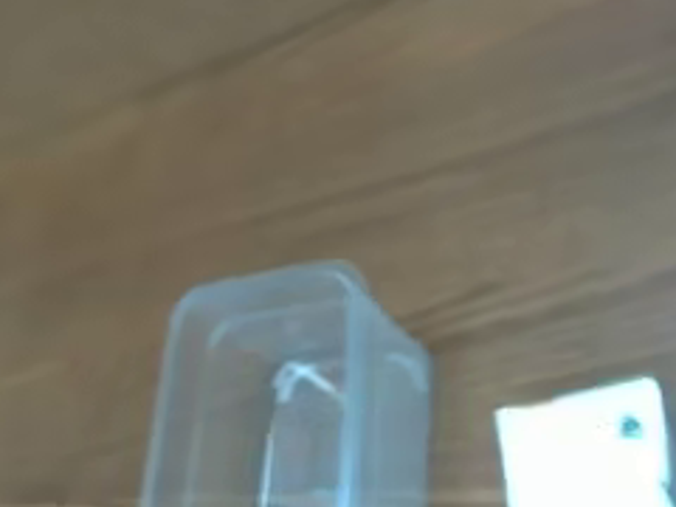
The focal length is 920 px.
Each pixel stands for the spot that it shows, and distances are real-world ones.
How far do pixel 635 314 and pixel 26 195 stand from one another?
0.597 meters

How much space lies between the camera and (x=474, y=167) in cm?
59.2

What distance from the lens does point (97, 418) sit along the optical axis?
2.255ft

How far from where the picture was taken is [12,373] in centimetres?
76.8

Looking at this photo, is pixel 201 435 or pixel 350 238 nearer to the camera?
pixel 201 435

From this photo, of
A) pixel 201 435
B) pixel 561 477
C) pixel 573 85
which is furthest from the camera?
pixel 573 85

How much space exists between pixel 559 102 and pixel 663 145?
0.241 feet

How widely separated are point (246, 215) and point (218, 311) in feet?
0.538

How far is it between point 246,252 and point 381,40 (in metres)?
0.183

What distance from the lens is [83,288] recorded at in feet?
2.503

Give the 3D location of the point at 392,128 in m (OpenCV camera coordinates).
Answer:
(0.035, -0.085, 0.643)

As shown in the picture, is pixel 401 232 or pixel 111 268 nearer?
pixel 401 232

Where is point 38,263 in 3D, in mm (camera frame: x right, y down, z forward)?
(-277, 9, 816)

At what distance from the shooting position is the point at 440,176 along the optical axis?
0.604 meters

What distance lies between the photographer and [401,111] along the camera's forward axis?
2.121ft

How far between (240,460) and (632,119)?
1.004 feet

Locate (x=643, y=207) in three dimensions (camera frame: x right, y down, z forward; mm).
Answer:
(163, -24, 519)

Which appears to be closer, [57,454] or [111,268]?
[57,454]

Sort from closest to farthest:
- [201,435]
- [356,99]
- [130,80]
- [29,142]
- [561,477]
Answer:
[561,477]
[201,435]
[356,99]
[130,80]
[29,142]

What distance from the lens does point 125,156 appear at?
80.5cm

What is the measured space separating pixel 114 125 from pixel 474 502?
0.505 meters

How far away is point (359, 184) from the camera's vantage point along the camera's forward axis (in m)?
0.640

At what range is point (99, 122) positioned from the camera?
85.1 cm
